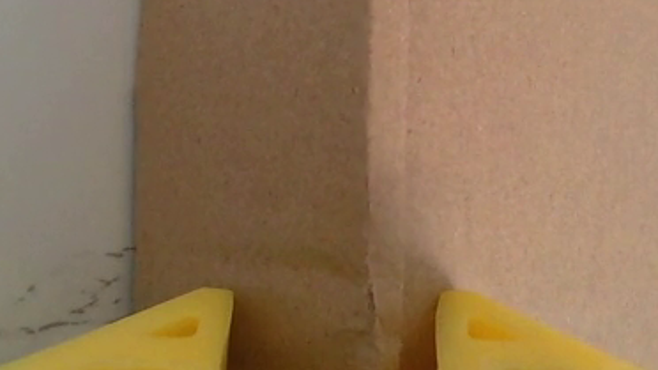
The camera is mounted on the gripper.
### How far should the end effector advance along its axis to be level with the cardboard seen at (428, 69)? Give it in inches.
0.4 in

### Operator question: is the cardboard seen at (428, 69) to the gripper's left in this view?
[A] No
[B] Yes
A

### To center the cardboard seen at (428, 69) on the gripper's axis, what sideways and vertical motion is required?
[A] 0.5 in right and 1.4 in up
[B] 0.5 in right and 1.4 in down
A

